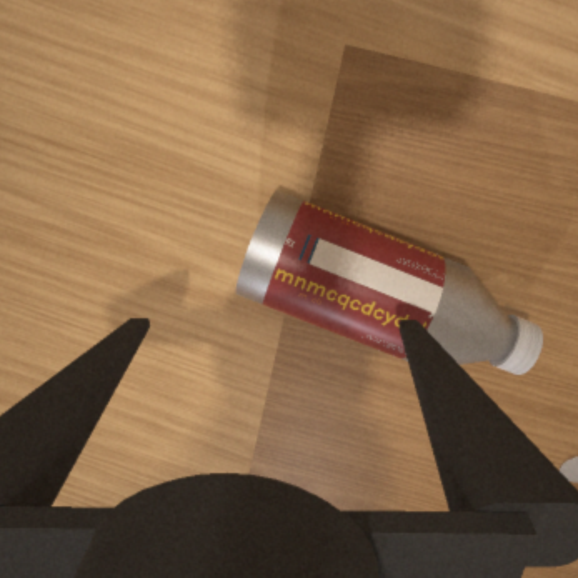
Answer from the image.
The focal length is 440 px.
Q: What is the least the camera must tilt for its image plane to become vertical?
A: ~60°.
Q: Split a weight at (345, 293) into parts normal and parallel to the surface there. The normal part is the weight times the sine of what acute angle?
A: ~78°.
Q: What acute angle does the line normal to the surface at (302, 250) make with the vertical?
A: ~34°.
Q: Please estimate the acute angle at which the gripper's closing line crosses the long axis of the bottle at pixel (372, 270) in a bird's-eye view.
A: ~20°.
